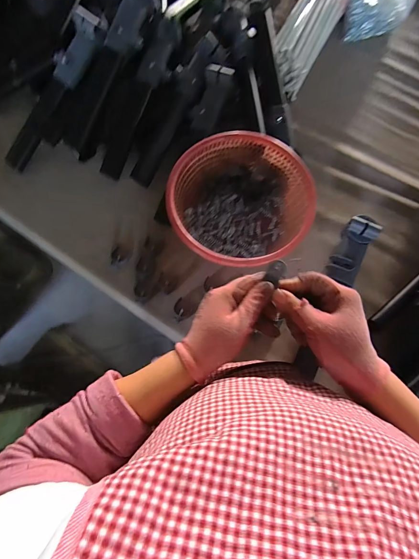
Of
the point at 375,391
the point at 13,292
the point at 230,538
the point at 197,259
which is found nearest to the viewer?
the point at 230,538

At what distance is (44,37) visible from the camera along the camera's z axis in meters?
0.770

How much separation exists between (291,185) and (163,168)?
301 mm

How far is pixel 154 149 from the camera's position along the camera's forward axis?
71.8 centimetres

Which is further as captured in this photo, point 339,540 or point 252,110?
point 252,110

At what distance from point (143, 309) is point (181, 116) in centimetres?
46.2

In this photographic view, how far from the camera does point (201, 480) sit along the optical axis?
16.6cm

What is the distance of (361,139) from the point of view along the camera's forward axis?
2.643 feet

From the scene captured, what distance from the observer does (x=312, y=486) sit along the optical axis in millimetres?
175

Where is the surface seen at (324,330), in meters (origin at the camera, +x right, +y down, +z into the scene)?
(0.116, 0.052, 0.294)

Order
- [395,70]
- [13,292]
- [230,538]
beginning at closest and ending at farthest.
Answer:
1. [230,538]
2. [395,70]
3. [13,292]

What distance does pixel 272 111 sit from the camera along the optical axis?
27.68 inches

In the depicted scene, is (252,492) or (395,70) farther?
(395,70)

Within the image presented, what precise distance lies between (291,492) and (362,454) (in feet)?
0.207

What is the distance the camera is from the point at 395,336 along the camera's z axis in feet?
1.910

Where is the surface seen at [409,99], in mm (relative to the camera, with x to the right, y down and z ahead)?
(542, -485, 814)

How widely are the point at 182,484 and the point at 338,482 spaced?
99mm

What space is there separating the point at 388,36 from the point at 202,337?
1.054 meters

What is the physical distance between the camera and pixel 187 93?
71.0cm

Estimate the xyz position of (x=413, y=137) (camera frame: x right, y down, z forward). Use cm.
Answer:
(53.2, -37.1, 78.0)

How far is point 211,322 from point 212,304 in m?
0.021

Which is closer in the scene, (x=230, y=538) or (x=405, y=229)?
(x=230, y=538)

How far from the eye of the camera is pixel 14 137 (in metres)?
0.745
